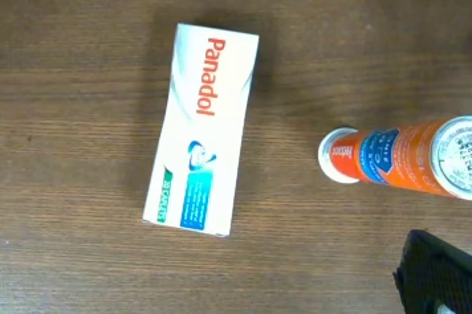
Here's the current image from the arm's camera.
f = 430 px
For the fingers to line up with the white Panadol box at pixel column 202, row 127, the hand should shift 4mm right.
The forward offset of the white Panadol box at pixel column 202, row 127 from the gripper's fingertips along the approach axis is 151mm.
